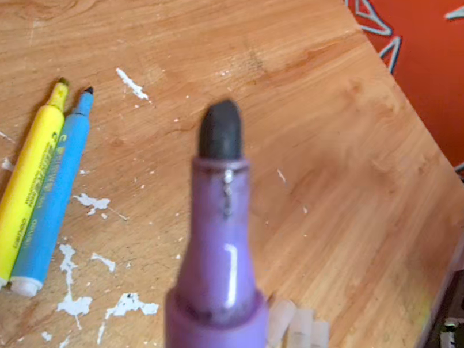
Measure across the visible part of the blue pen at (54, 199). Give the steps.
Real span ≈ 12.0 cm
Endpoints: (21, 294), (93, 90)
Span in the image = √((93 - 21)² + (294 - 90)²) = 216 px
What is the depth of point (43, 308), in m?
0.196
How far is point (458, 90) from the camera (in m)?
0.546
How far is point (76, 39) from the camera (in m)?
0.265
